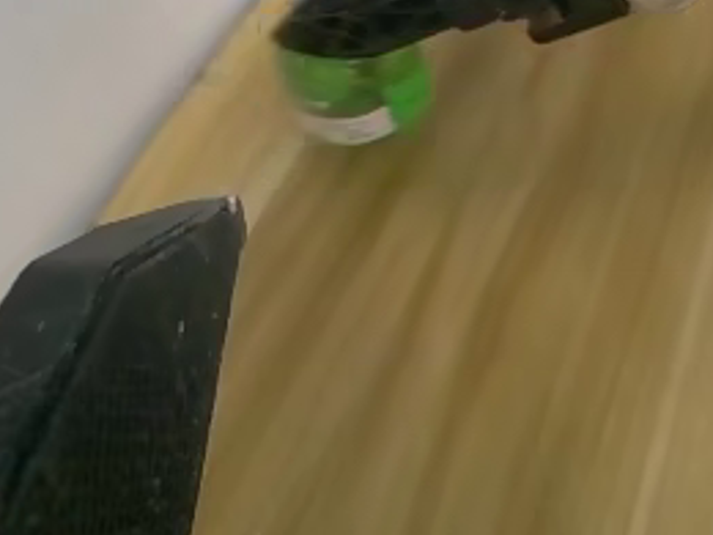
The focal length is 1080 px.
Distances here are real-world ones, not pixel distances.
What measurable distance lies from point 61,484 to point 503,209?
27.9 cm

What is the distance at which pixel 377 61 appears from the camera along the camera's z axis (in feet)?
1.079

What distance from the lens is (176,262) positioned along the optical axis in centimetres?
9.0

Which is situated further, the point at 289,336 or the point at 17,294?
the point at 289,336

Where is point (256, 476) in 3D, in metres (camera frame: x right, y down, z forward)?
(-0.026, 0.055, 0.307)

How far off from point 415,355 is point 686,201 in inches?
3.81

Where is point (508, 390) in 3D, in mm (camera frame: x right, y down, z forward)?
(43, 34, 304)

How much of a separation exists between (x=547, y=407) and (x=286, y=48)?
0.129 meters

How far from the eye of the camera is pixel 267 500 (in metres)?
0.302

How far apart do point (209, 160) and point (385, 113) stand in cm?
6.7

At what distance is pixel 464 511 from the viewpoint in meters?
0.288

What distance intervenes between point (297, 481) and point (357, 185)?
0.101 m

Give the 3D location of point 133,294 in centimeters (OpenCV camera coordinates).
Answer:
(-1.6, 0.2, 8.1)

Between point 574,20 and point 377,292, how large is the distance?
4.04 inches

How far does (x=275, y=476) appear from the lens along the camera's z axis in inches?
12.03

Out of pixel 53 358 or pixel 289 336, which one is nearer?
pixel 53 358

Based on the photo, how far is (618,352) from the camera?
0.303 metres

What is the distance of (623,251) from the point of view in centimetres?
32.2

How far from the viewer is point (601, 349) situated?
0.305m

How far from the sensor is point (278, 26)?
0.318 meters
